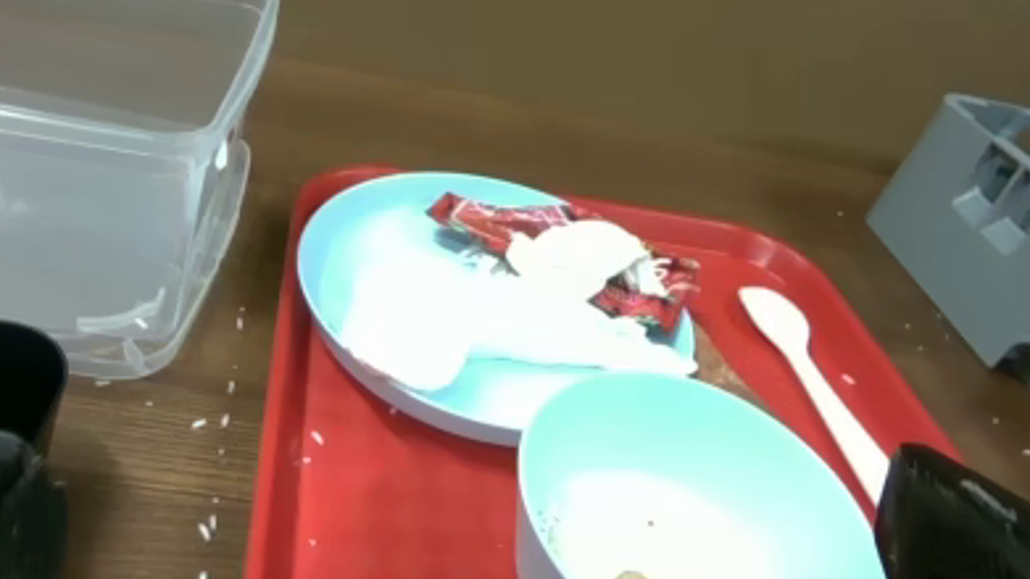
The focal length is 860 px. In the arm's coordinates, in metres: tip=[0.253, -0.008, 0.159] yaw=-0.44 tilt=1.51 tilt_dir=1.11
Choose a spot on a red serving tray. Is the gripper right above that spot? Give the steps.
Red serving tray: pixel (383, 503)
Spot straight below the gripper: below the picture
Gap right in the picture ≈ 0.011 m
Gap up in the picture ≈ 0.138 m
Picture right, in the arm's axes = (cos(yaw), sin(yaw)) = (cos(-0.44), sin(-0.44)) = (0.905, -0.426)
Picture up, in the arm's axes = (-sin(yaw), cos(yaw)) = (0.426, 0.905)
Move = gap right × picture right + gap up × picture up = 0.011 × (0.905, -0.426) + 0.138 × (0.426, 0.905) = (0.069, 0.120) m
Goal = tip + move = (0.253, -0.008) + (0.069, 0.120) = (0.322, 0.112) m
Distance to move = √(0.069² + 0.120²) = 0.138 m
Lined up (within 0.02 m)? 0.138 ≥ 0.02, so no
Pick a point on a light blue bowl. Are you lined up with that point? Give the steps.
Light blue bowl: pixel (654, 425)
Spot straight below the gripper: below the picture
Gap right in the picture ≈ 0.106 m
Gap up in the picture ≈ 0.167 m
Picture right, in the arm's axes = (cos(yaw), sin(yaw)) = (cos(-0.44), sin(-0.44)) = (0.905, -0.426)
Picture up, in the arm's axes = (-sin(yaw), cos(yaw)) = (0.426, 0.905)
Move = gap right × picture right + gap up × picture up = 0.106 × (0.905, -0.426) + 0.167 × (0.426, 0.905) = (0.167, 0.106) m
Goal = tip + move = (0.253, -0.008) + (0.167, 0.106) = (0.420, 0.098) m
Distance to move = √(0.167² + 0.106²) = 0.198 m
Lined up (within 0.02 m)? 0.198 ≥ 0.02, so no
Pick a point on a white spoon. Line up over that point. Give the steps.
White spoon: pixel (775, 314)
Spot straight below the gripper: below the picture
Gap right in the picture ≈ 0.208 m
Gap up in the picture ≈ 0.295 m
Picture right, in the arm's axes = (cos(yaw), sin(yaw)) = (cos(-0.44), sin(-0.44)) = (0.905, -0.426)
Picture up, in the arm's axes = (-sin(yaw), cos(yaw)) = (0.426, 0.905)
Move = gap right × picture right + gap up × picture up = 0.208 × (0.905, -0.426) + 0.295 × (0.426, 0.905) = (0.314, 0.178) m
Goal = tip + move = (0.253, -0.008) + (0.314, 0.178) = (0.567, 0.170) m
Distance to move = √(0.314² + 0.178²) = 0.361 m
Lined up before the move (within 0.02 m)? 0.361 ≥ 0.02, so no
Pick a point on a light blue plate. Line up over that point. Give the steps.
Light blue plate: pixel (372, 225)
Spot straight below the gripper: below the picture
Gap right in the picture ≈ -0.009 m
Gap up in the picture ≈ 0.292 m
Picture right, in the arm's axes = (cos(yaw), sin(yaw)) = (cos(-0.44), sin(-0.44)) = (0.905, -0.426)
Picture up, in the arm's axes = (-sin(yaw), cos(yaw)) = (0.426, 0.905)
Move = gap right × picture right + gap up × picture up = -0.009 × (0.905, -0.426) + 0.292 × (0.426, 0.905) = (0.116, 0.268) m
Goal = tip + move = (0.253, -0.008) + (0.116, 0.268) = (0.369, 0.260) m
Distance to move = √(0.116² + 0.268²) = 0.292 m
Lined up before the move (within 0.02 m)? 0.292 ≥ 0.02, so no
